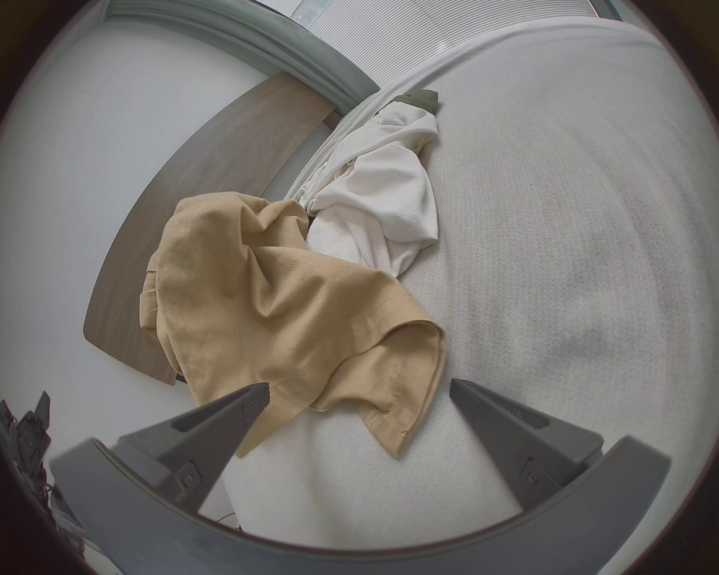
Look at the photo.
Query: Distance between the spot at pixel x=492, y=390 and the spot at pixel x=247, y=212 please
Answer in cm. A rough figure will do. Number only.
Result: 15
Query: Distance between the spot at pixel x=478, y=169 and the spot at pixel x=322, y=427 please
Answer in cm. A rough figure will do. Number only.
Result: 21
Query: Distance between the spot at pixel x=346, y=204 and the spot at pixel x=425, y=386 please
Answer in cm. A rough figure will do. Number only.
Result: 13
